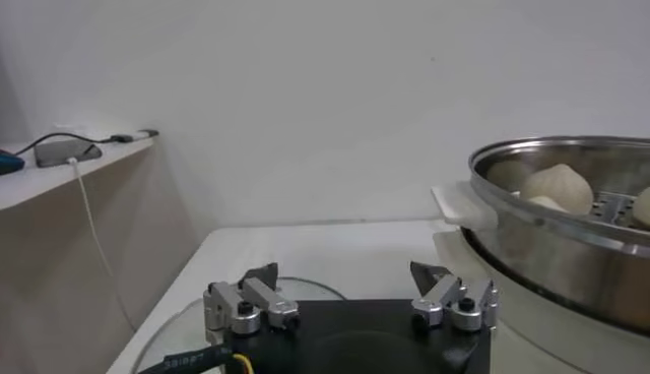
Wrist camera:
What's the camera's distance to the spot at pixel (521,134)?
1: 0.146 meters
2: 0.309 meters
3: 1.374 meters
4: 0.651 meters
4: 0.651 meters

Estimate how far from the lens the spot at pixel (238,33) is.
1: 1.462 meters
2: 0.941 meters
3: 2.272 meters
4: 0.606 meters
4: 0.606 meters

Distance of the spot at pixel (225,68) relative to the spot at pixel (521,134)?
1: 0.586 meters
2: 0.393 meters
1: 0.586 meters

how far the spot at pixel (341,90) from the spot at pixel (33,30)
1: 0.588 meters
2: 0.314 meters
1: 0.588 meters

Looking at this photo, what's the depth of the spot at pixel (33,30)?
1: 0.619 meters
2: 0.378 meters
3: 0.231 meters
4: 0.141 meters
1: 0.619 meters

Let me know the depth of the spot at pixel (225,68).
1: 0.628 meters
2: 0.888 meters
1: 0.628 meters

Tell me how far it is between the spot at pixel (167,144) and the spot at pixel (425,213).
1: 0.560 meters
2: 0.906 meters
1: 0.560 meters

